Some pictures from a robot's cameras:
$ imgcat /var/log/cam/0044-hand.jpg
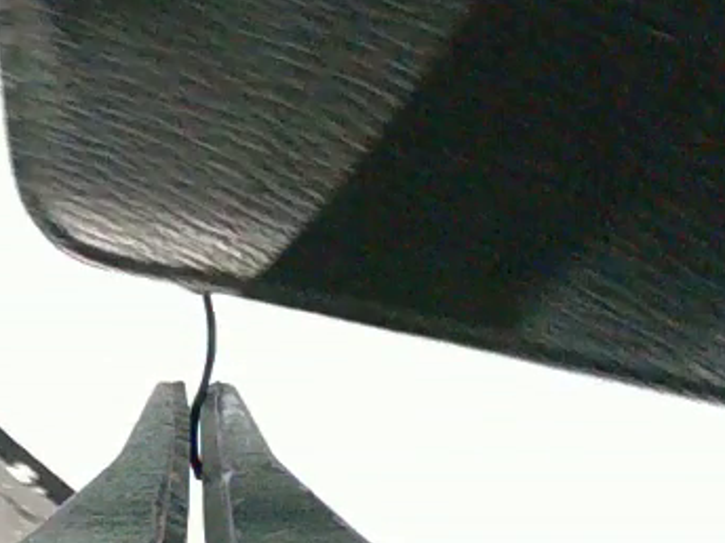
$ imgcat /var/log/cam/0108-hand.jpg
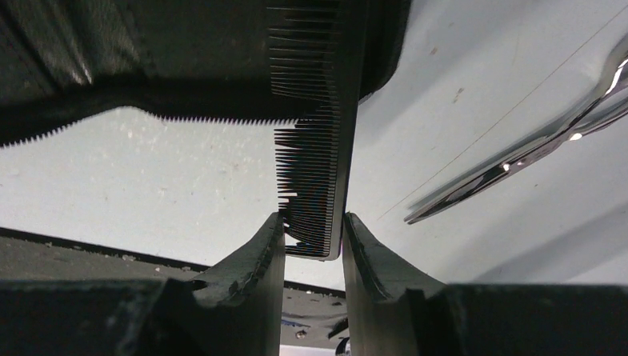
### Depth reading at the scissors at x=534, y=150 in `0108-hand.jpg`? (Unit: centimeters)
17.2

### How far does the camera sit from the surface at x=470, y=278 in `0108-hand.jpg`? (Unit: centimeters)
29.5

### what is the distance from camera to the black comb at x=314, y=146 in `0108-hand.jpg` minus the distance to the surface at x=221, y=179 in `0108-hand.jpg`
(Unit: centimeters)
-5.1

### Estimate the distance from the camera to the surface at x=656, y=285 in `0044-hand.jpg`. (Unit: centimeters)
11.7

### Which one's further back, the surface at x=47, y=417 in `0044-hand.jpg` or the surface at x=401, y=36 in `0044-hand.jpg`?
surface at x=47, y=417 in `0044-hand.jpg`

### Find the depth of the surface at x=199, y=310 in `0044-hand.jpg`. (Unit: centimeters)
17.0

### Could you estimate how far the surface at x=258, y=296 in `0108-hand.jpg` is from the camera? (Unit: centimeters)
6.8

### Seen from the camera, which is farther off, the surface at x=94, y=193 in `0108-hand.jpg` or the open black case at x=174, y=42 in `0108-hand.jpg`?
surface at x=94, y=193 in `0108-hand.jpg`

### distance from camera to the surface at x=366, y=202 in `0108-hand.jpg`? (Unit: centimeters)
20.0

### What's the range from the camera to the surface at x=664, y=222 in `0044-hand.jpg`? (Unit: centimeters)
11.4

